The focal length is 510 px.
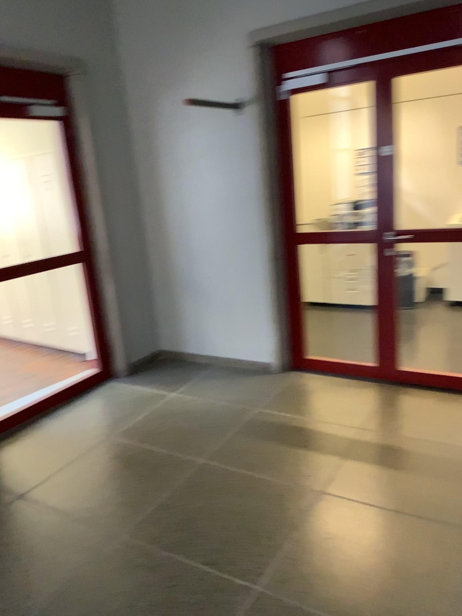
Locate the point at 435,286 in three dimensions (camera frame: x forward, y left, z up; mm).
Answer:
(3406, -1370, 99)

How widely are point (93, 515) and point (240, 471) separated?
0.78 meters

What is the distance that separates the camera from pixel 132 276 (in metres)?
4.41

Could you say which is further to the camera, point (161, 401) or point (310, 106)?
point (161, 401)

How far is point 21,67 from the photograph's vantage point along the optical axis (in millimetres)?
3430

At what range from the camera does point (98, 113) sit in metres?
3.95

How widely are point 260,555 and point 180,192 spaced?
2.86 m

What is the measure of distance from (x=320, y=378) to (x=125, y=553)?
6.85ft

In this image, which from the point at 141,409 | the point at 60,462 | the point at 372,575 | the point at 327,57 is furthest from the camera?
the point at 141,409

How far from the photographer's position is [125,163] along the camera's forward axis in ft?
13.8

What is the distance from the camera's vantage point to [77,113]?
3.86m

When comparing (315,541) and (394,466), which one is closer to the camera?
(315,541)

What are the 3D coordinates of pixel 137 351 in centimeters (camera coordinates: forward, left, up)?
(451, 82, -44)

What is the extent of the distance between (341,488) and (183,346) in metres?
2.29

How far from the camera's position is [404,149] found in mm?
3279

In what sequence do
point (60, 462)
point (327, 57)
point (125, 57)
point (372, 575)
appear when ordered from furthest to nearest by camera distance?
point (125, 57), point (327, 57), point (60, 462), point (372, 575)

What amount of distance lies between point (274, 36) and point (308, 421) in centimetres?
254

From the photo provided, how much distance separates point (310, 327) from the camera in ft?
13.0

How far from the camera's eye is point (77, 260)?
393 centimetres

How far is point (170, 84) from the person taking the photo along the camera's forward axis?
13.0ft

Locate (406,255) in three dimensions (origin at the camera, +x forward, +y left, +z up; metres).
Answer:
(3.43, -1.19, 0.31)

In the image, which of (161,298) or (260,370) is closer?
(260,370)

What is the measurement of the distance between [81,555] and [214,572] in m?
0.60
